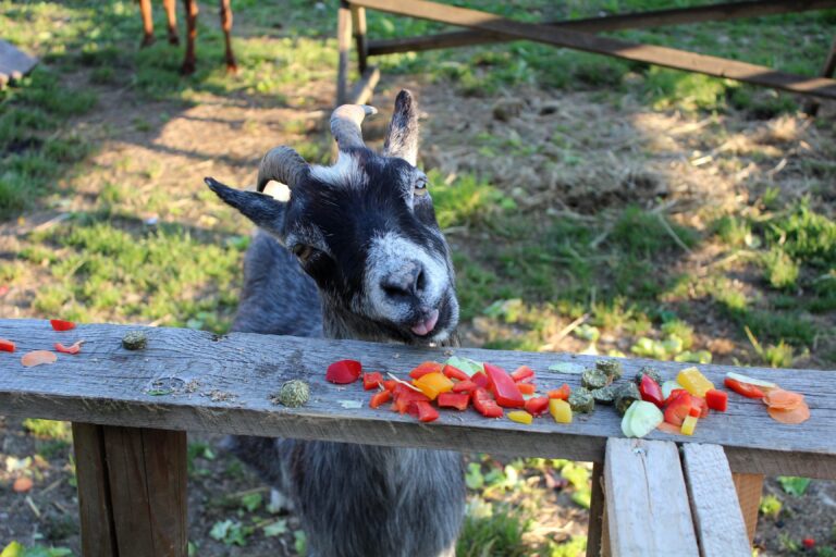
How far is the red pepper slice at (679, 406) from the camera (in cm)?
192.7
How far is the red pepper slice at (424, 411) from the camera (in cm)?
192.7
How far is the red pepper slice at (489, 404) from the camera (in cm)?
194.9
